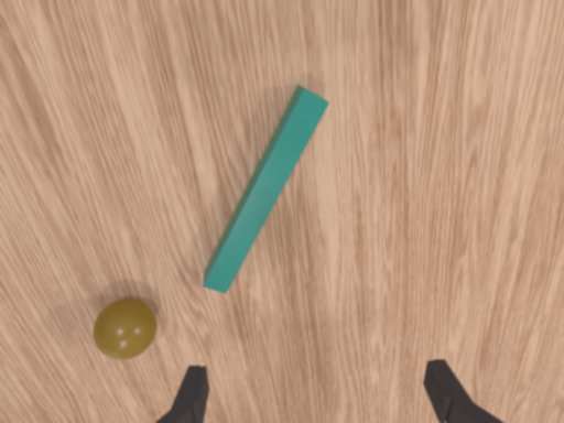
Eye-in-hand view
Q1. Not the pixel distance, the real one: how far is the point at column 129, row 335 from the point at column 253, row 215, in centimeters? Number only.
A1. 11.6

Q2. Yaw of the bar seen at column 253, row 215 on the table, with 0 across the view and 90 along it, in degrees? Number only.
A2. 62

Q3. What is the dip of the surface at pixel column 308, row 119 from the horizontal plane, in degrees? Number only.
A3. 0

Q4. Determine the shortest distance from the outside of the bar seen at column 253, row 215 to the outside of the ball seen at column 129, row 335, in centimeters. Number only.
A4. 4.2

